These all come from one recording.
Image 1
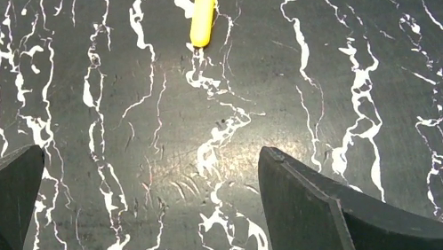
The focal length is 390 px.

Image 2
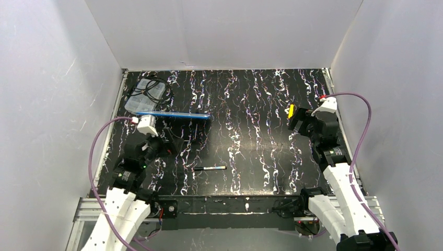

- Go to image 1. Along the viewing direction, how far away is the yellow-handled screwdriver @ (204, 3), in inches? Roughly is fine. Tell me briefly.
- 14 inches or so.
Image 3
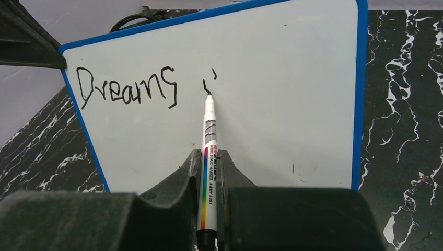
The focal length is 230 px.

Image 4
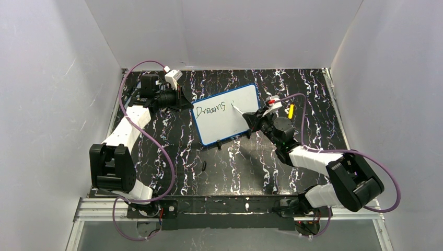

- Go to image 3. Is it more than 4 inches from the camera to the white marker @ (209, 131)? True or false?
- true
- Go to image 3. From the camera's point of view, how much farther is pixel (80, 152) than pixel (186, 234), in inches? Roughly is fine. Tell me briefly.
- About 15 inches further away.
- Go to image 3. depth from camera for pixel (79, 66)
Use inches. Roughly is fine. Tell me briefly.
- Approximately 10 inches.
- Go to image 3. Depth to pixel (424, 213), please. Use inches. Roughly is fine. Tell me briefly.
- Roughly 9 inches.
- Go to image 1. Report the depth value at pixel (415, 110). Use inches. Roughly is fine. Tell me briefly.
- Roughly 13 inches from the viewpoint.
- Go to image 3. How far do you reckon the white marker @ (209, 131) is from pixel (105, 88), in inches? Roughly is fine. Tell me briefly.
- Roughly 6 inches in a straight line.
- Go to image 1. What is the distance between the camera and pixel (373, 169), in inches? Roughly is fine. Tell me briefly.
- The camera is 13 inches from pixel (373, 169).
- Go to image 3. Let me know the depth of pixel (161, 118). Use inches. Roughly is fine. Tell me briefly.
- 9 inches.
